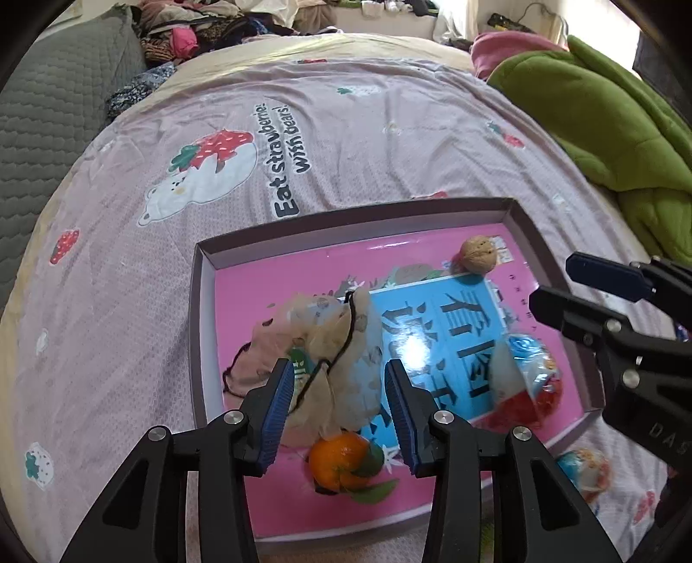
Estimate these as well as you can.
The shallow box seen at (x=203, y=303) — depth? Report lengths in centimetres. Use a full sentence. Looking through the camera, the shallow box seen at (x=203, y=303) is about 18.0 cm away.
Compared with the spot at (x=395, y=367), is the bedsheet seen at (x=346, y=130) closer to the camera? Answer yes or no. no
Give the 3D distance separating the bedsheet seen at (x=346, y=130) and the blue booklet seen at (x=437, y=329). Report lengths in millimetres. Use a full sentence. The bedsheet seen at (x=346, y=130) and the blue booklet seen at (x=437, y=329) sit about 272 mm from each other.
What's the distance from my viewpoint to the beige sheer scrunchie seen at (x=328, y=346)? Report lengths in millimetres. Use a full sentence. From the viewpoint of this photo, the beige sheer scrunchie seen at (x=328, y=346) is 132 mm away.
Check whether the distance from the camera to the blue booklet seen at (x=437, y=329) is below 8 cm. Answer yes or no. no
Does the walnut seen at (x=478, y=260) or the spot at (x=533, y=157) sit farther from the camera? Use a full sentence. Comparing the spot at (x=533, y=157) and the walnut seen at (x=478, y=260), the more distant object is the spot at (x=533, y=157).
